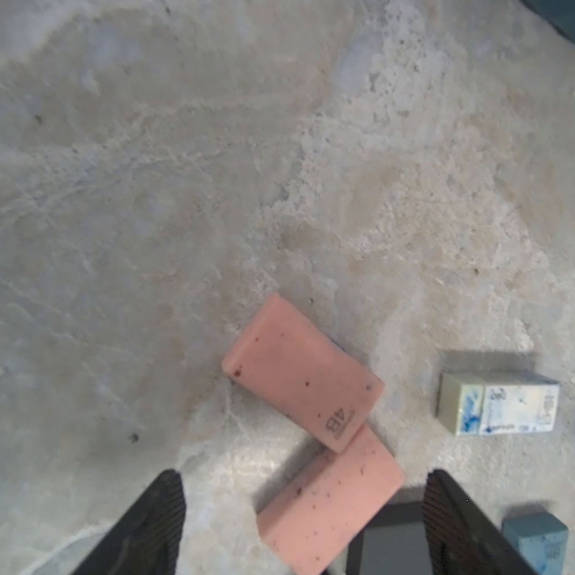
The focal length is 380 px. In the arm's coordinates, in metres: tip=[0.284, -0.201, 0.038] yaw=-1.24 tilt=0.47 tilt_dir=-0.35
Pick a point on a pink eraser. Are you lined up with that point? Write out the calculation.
Pink eraser: at (329, 511)
Spot straight below the gripper: (282, 432)
Error right in the picture ≈ 0.012 m
Error up in the picture ≈ -0.021 m
Picture right, in the arm's axes = (cos(yaw), sin(yaw)) = (cos(-1.24), sin(-1.24)) = (0.325, -0.946)
Picture up, in the arm's axes = (-sin(yaw), cos(yaw)) = (0.946, 0.325)
Move = error right × picture right + error up × picture up = 0.012 × (0.325, -0.946) + (-0.021) × (0.946, 0.325) = (-0.016, -0.018) m
Target = tip + move = (0.284, -0.201) + (-0.016, -0.018) = (0.268, -0.219) m
Length of the move = √((-0.016)² + (-0.018)²) = 0.024 m
Lined up (within 0.02 m)? 0.024 ≥ 0.02, so no
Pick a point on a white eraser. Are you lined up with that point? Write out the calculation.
White eraser: at (500, 402)
Spot straight below the gripper: (282, 432)
Error right in the picture ≈ 0.072 m
Error up in the picture ≈ 0.005 m
Picture right, in the arm's axes = (cos(yaw), sin(yaw)) = (cos(-1.24), sin(-1.24)) = (0.325, -0.946)
Picture up, in the arm's axes = (-sin(yaw), cos(yaw)) = (0.946, 0.325)
Move = error right × picture right + error up × picture up = 0.072 × (0.325, -0.946) + 0.005 × (0.946, 0.325) = (0.028, -0.066) m
Target = tip + move = (0.284, -0.201) + (0.028, -0.066) = (0.312, -0.267) m
Length of the move = √(0.028² + (-0.066)²) = 0.072 m
Lined up (within 0.02 m)? 0.072 ≥ 0.02, so no
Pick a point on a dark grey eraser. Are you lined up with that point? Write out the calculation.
Dark grey eraser: at (390, 556)
Spot straight below the gripper: (282, 432)
Error right in the picture ≈ 0.033 m
Error up in the picture ≈ -0.041 m
Picture right, in the arm's axes = (cos(yaw), sin(yaw)) = (cos(-1.24), sin(-1.24)) = (0.325, -0.946)
Picture up, in the arm's axes = (-sin(yaw), cos(yaw)) = (0.946, 0.325)
Move = error right × picture right + error up × picture up = 0.033 × (0.325, -0.946) + (-0.041) × (0.946, 0.325) = (-0.028, -0.045) m
Target = tip + move = (0.284, -0.201) + (-0.028, -0.045) = (0.256, -0.246) m
Length of the move = √((-0.028)² + (-0.045)²) = 0.053 m
Lined up (within 0.02 m)? 0.053 ≥ 0.02, so no
